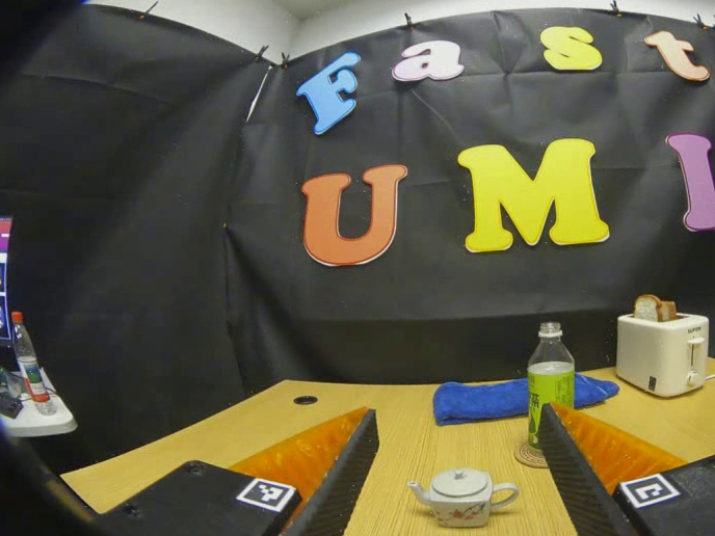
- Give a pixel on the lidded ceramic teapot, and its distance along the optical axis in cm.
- (462, 498), 21 cm
